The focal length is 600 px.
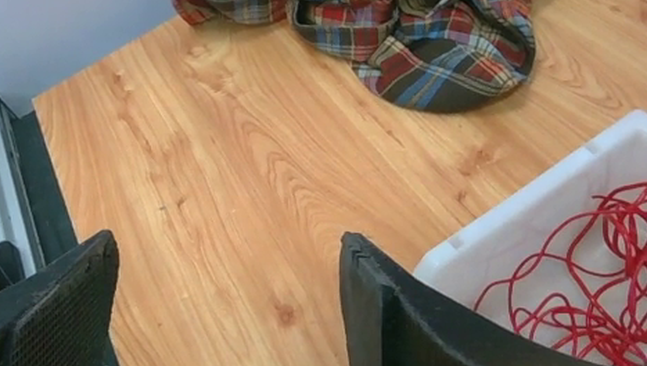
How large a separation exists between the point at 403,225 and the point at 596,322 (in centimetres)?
12.5

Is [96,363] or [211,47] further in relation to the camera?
[211,47]

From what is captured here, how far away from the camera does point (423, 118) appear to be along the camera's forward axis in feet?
1.508

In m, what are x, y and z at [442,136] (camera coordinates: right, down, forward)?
(0.085, -0.034, 0.447)

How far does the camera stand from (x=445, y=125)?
0.451 m

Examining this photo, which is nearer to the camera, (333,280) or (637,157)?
(637,157)

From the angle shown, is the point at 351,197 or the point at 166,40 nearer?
the point at 351,197

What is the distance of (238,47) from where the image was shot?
0.546 meters

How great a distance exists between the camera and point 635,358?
338mm

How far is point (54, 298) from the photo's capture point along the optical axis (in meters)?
0.096

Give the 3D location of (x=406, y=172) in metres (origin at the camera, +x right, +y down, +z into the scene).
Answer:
(0.058, -0.008, 0.436)

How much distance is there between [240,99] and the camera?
510 mm

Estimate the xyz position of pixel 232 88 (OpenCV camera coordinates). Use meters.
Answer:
(-0.081, -0.084, 0.519)

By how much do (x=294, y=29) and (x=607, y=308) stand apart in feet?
1.105

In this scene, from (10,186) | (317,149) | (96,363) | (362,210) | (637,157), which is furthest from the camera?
(10,186)

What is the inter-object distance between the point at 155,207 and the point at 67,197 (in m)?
0.090

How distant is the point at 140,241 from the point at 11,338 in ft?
1.253

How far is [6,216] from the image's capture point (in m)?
0.488

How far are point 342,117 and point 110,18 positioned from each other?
0.982 feet

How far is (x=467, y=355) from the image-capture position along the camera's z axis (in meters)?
0.077

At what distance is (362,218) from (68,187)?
25.7 cm

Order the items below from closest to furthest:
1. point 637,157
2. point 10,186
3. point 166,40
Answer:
point 637,157 < point 10,186 < point 166,40

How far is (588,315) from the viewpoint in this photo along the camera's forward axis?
1.145 feet
